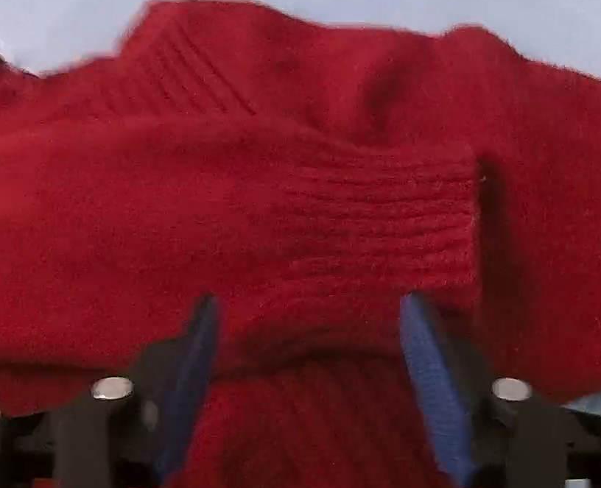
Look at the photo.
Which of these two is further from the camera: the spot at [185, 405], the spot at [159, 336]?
the spot at [159, 336]
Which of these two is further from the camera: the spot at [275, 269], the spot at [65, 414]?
the spot at [275, 269]
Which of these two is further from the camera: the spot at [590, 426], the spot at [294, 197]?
the spot at [294, 197]
